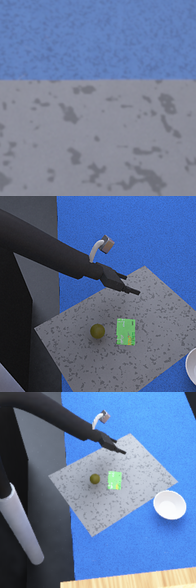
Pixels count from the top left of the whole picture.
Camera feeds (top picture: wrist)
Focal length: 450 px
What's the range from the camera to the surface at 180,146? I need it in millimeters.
Maybe 251 mm.

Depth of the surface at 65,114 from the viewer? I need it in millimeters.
I'd say 246 mm.

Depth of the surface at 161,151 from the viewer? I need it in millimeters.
Somewhere near 246 mm.

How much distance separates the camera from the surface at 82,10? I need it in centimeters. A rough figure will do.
It's roughly 31 cm from the lens.

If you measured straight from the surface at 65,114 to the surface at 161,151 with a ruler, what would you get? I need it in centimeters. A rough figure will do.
Somewhere around 6 cm.

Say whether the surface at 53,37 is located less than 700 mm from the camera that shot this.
Yes.

